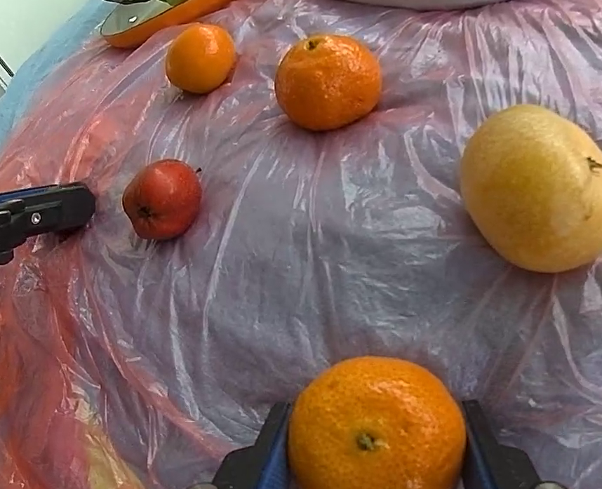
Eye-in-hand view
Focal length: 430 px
camera-nearest of point [474, 284] and the mandarin at [377, 443]: The mandarin at [377, 443].
point [195, 149] observed depth: 20.0cm.
foreground pick, the yellow fruit at [542, 187] vs point [455, 72]: The yellow fruit at [542, 187].
point [550, 153] depth (from camera): 9.7cm.
point [206, 83]/point [483, 467] closer to camera: Point [483, 467].
